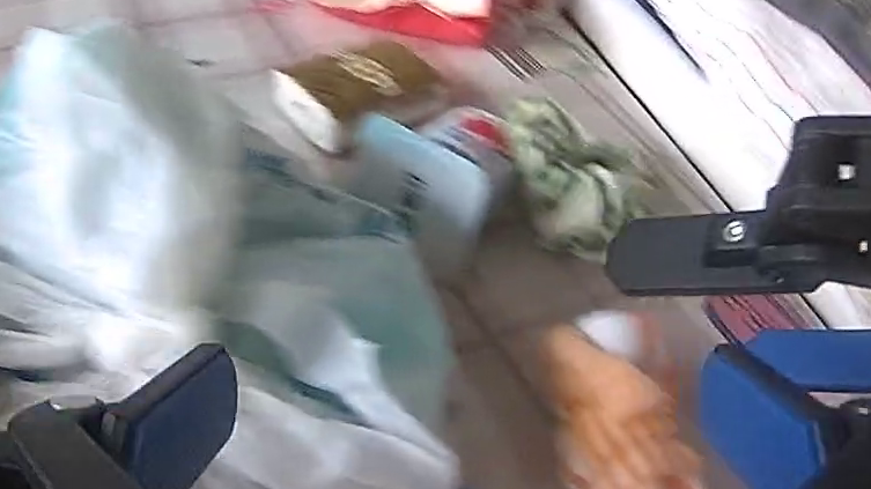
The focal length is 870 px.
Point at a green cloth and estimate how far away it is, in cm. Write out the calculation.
Location: (578, 184)
Edge pixels: (533, 223), (590, 138)
Apparent span = sqrt((590 - 533)**2 + (223 - 138)**2) = 102 px
Physical span ~ 4.5 cm
Depth = focal length * physical span / apparent span = 870 * 4.5 / 102 = 38.4 cm
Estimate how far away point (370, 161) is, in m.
0.352
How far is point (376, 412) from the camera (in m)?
0.210
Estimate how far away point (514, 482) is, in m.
0.279
